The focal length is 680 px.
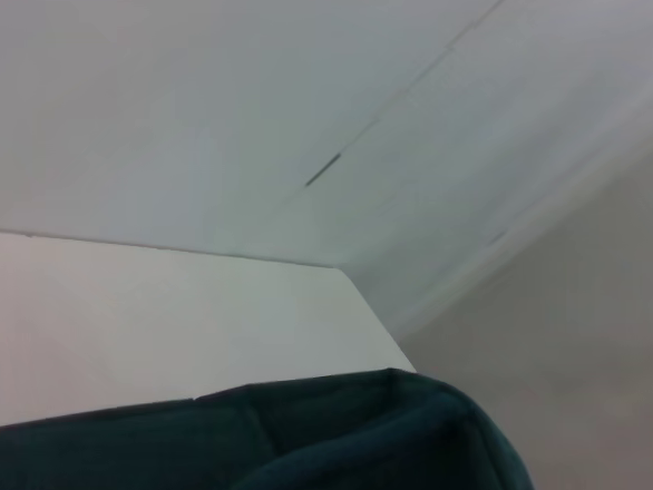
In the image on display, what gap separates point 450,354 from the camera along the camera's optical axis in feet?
5.61

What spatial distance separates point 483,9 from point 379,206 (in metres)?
0.29

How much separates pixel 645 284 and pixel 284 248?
1.13 meters

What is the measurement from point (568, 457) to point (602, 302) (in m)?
0.37

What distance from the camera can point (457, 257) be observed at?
4.160ft

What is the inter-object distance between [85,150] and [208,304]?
0.20m

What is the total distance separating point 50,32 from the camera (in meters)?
0.33

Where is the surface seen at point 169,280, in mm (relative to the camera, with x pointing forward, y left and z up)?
(547, 126, -28)

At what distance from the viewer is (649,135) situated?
4.501 ft

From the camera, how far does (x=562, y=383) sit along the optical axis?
5.276 ft

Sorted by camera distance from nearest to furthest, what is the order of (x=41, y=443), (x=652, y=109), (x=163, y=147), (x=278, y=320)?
(x=41, y=443) < (x=163, y=147) < (x=278, y=320) < (x=652, y=109)

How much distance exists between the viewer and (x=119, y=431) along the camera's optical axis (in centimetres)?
39.3

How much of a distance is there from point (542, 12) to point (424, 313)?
1.01 m

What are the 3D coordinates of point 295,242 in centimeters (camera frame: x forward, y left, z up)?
(72.8, 3.3, 0.3)

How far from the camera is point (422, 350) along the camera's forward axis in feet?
5.70

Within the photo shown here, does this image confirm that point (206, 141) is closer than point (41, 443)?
No

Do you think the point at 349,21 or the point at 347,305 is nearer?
the point at 349,21

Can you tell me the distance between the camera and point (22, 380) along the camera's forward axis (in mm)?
366

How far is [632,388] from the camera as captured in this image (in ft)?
5.09

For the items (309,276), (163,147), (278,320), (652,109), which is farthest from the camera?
(652,109)

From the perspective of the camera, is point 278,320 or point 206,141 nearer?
point 206,141

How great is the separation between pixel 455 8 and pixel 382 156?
183mm

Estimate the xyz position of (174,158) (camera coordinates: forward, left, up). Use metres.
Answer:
(0.470, 0.105, 0.060)
